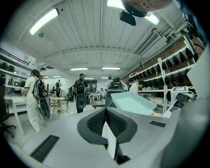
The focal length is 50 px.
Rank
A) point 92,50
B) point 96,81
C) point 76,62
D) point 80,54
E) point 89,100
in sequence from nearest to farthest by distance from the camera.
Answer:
point 92,50
point 80,54
point 76,62
point 89,100
point 96,81

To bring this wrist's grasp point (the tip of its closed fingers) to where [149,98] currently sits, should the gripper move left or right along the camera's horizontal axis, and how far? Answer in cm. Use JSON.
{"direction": "right", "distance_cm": 182.3}

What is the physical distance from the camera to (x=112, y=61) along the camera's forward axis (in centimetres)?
339.5

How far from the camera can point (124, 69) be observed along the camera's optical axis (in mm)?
4392

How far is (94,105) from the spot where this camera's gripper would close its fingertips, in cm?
156.0

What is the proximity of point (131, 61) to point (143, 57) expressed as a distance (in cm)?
90.7

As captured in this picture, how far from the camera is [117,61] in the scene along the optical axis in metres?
3.289

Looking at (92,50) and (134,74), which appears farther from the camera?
(134,74)

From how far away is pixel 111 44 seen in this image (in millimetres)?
1945

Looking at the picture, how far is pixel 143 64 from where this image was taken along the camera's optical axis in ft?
8.679

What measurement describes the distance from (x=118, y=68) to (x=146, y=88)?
2284 mm

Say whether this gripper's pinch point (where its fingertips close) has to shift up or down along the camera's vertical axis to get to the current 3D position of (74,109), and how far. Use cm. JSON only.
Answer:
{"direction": "down", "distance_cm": 161.0}

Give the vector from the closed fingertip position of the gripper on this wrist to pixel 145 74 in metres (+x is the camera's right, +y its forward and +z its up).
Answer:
(1.823, 1.745, 0.462)

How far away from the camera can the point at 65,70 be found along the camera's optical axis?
3822 millimetres

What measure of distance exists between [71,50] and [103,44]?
1.561 metres

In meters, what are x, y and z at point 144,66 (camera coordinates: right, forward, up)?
(2.035, 2.082, 0.855)

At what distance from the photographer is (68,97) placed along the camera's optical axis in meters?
4.324

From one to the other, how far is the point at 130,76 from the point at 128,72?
139.4 centimetres

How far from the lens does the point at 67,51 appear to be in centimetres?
188.3

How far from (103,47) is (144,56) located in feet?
7.404

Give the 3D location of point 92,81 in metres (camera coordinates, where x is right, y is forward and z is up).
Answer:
(-1.266, 5.177, 0.159)

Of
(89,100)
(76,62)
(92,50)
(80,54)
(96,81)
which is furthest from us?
(96,81)

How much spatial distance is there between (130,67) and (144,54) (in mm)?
2200

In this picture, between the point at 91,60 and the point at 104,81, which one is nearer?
the point at 91,60

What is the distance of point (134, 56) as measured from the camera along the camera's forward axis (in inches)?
101.55

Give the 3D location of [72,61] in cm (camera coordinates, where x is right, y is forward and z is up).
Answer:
(-232.1, 300.3, 153.7)
